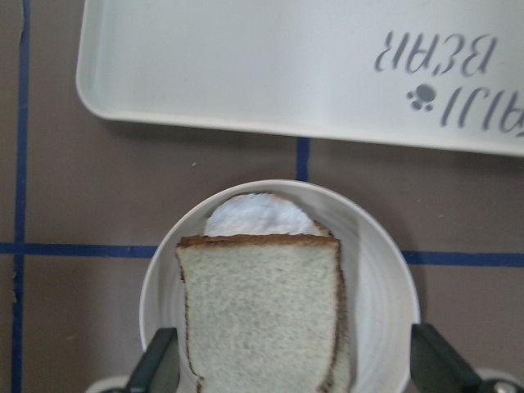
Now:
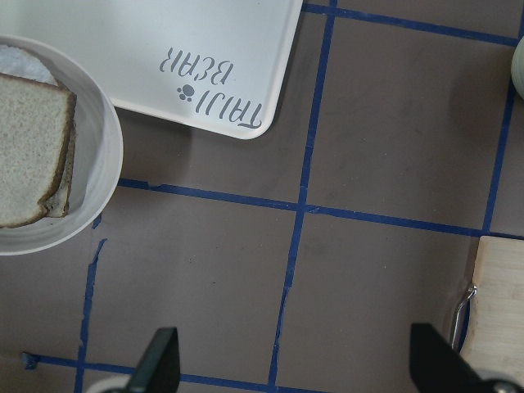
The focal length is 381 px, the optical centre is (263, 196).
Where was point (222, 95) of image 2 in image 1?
[484, 91]
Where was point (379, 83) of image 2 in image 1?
out of view
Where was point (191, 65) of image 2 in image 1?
[425, 52]
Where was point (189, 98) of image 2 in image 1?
[429, 105]
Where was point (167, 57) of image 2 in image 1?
[385, 48]
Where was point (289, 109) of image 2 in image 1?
out of view
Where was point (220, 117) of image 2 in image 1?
[485, 127]
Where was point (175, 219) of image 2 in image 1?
[425, 306]
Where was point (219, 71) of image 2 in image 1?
[473, 54]
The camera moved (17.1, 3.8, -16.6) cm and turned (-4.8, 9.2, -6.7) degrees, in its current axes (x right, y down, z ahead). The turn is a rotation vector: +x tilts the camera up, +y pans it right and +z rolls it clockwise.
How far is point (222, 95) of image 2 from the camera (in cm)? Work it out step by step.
In image 1: (484, 91)
Lens distortion: small
Without the rotation = (484, 91) rotated by (4.8, -9.2, 6.7) degrees = (424, 87)
Parallax in x = 424 - 222 = 202 px
Pixels from centre = 424 - 263 = 161 px
Depth = (focal length · move right - pixels from centre · move ahead) / parallax = (381 · 17.1 - 161 · (-16.6)) / 202 = (6515.1 - (-2672.6)) / 202 = 9187.7 / 202 = 45.5 cm
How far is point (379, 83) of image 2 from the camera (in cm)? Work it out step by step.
In image 1: out of view, so can't triangulate
Depth ≈ 46.0 cm
